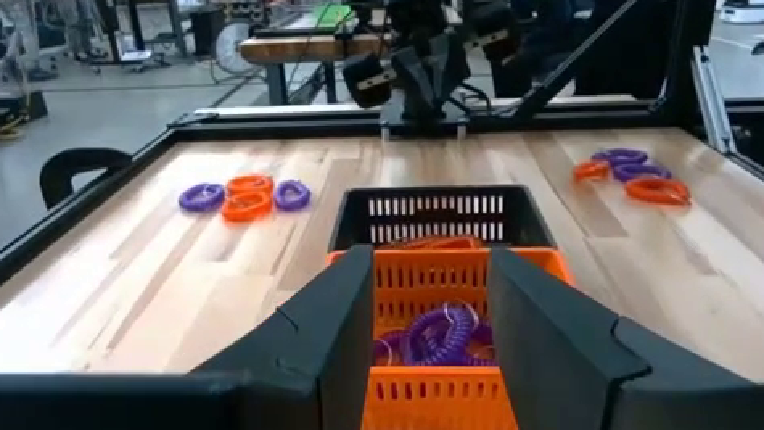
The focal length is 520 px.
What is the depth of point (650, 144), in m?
0.704
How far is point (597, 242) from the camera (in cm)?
46.5
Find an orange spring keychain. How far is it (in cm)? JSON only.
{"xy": [248, 184], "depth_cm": 62.0}
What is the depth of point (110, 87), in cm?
450.0
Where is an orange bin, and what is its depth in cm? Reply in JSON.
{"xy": [430, 401], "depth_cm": 26.8}
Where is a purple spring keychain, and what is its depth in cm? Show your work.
Pixel: (201, 200)
Opposite edges: (179, 198), (222, 198)
Span in pixels = 222 - 179 = 43 px
Actual span ≈ 4.9 cm
Depth = focal length * actual span / span in pixels = 520 * 4.9 / 43 = 59.3 cm
